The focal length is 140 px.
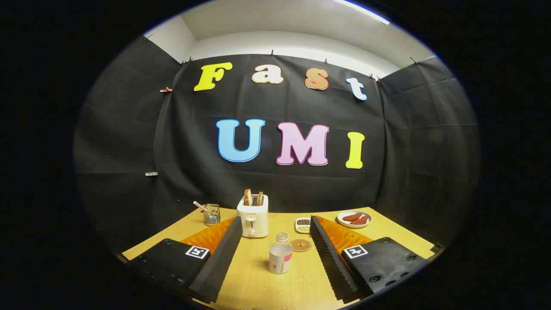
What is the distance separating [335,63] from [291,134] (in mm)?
1046

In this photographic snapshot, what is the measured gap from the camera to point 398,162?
2.905ft

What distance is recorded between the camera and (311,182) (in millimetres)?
899

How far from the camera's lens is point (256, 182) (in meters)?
0.848

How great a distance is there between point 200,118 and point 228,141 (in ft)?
0.970

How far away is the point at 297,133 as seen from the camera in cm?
88.6

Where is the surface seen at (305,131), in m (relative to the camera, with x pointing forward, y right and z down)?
(0.900, 0.173, -0.218)

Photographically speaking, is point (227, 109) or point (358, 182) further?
point (358, 182)

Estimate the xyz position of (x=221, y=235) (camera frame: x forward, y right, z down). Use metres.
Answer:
(0.098, -0.050, 0.074)

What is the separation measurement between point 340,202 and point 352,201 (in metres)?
0.119

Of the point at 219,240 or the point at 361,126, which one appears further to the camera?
the point at 361,126

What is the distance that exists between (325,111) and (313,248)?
37.98 inches

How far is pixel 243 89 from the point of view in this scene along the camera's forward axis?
2.782 ft

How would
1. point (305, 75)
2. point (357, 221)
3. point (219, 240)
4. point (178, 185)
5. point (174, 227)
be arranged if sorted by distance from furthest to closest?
point (305, 75)
point (178, 185)
point (357, 221)
point (174, 227)
point (219, 240)

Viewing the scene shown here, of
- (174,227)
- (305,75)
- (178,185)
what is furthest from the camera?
(305,75)

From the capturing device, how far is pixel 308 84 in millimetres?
925

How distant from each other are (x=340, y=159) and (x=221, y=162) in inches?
31.40

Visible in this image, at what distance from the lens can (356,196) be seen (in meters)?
0.971

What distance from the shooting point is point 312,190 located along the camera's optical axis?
901 millimetres

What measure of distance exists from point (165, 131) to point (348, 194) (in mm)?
1472

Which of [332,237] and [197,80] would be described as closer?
[332,237]

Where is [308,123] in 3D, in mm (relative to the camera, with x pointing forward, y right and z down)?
(906, 194, -289)

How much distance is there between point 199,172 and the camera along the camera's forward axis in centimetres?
78.8
